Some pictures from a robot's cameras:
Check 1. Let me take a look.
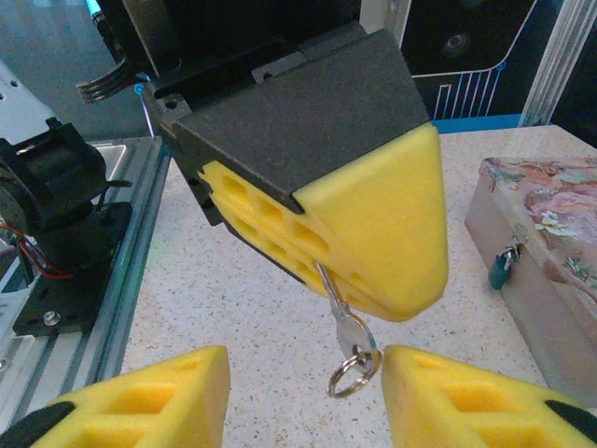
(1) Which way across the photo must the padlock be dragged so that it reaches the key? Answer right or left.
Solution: left
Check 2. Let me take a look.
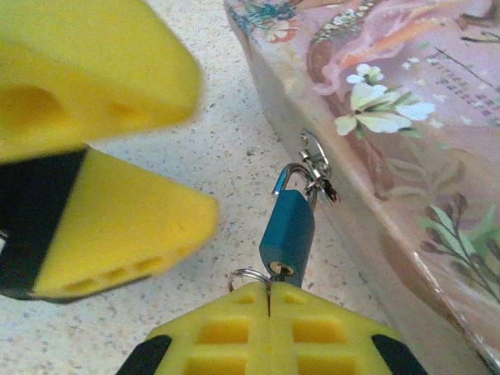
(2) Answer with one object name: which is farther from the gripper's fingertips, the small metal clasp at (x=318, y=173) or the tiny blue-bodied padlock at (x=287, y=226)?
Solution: small metal clasp
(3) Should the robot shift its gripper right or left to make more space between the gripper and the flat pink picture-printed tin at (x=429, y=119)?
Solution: left
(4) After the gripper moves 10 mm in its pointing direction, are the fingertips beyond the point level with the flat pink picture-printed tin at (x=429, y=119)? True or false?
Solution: false
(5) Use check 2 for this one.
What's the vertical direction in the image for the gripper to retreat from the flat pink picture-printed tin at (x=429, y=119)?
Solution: down
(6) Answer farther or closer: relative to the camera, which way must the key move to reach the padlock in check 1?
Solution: farther
